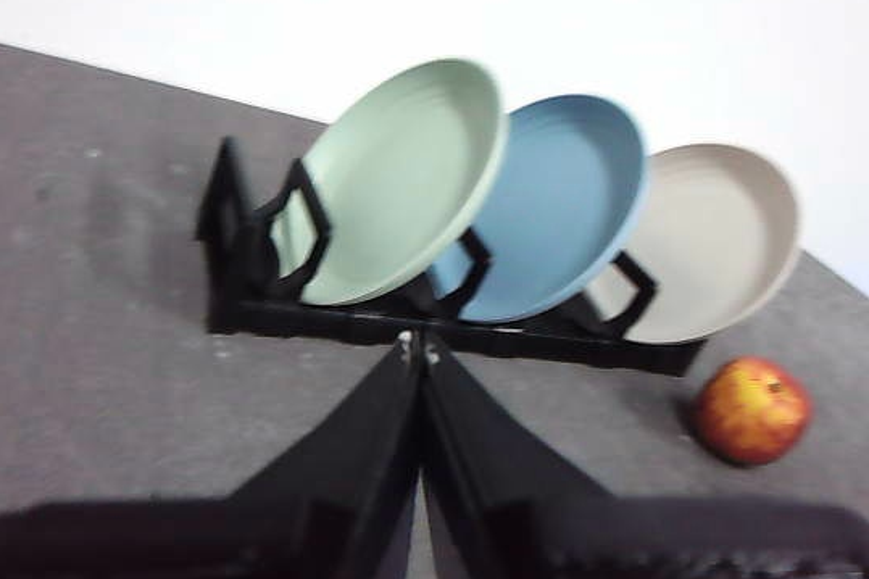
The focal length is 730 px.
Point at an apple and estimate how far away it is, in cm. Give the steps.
Pixel: (752, 415)
Opposite edges: (720, 453), (783, 370)
Span in pixels = √((783 − 720)² + (453 − 370)²) = 104 px
True span ≈ 7.6 cm
Distance from the camera = focal length × true span / span in pixels = 730 × 7.6 / 104 = 53.3 cm
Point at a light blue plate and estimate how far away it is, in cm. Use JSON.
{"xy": [555, 221], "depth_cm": 53.6}
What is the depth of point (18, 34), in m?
0.713
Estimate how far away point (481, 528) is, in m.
0.075
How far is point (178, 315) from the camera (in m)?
0.442
